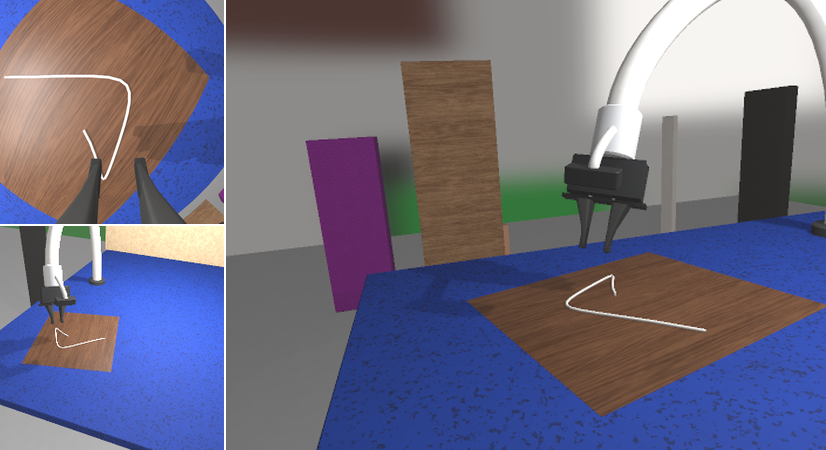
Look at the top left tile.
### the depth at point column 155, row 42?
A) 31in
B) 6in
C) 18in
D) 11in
B) 6in

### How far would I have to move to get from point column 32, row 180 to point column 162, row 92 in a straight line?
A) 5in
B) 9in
B) 9in

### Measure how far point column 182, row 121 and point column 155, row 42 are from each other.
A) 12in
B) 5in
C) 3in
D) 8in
B) 5in

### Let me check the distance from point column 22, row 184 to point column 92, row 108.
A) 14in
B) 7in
B) 7in

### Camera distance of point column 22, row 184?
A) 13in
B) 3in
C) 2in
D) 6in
D) 6in

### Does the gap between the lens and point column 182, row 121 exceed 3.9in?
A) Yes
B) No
A) Yes

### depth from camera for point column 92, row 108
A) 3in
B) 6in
B) 6in

